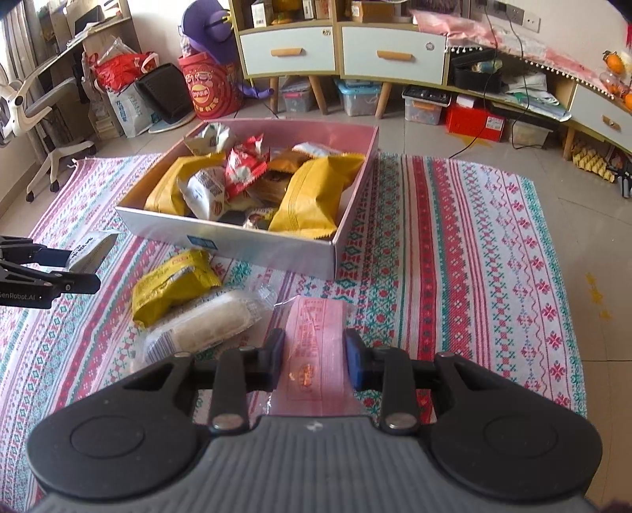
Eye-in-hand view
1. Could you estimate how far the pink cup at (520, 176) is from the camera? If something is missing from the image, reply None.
None
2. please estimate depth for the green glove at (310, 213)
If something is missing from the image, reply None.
None
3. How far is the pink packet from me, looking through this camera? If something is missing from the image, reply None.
Roughly 12.9 cm.
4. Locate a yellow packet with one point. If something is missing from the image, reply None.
(170, 284)
